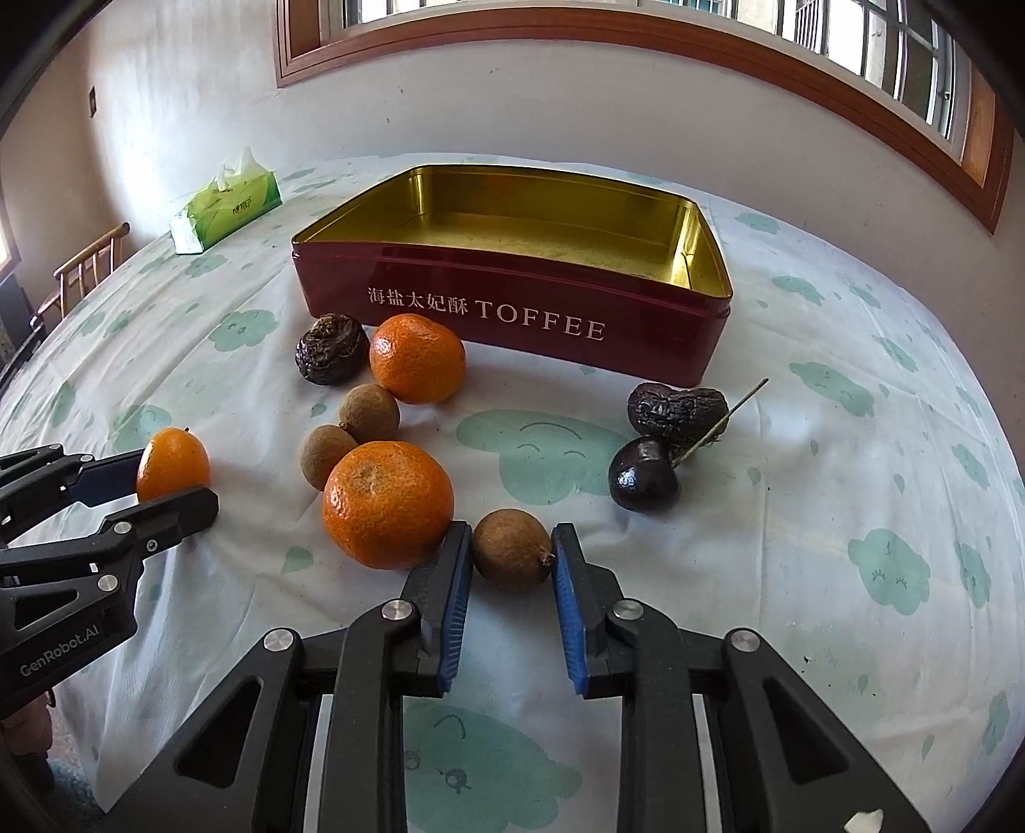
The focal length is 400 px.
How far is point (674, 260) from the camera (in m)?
0.269
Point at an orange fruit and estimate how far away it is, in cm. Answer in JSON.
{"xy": [389, 502], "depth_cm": 10.5}
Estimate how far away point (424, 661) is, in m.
0.067
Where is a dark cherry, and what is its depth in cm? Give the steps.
Position in the image: (642, 478)
Edge pixels: (636, 438), (648, 511)
Size in pixels = sqrt((648 - 636)^2 + (511 - 438)^2) = 74 px
Physical size ≈ 2.5 cm
Distance from the camera = focal length * physical size / size in pixels = 400 * 2.5 / 74 = 13.5 cm
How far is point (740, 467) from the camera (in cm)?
14.9
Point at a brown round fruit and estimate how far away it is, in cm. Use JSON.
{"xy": [510, 539], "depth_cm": 10.8}
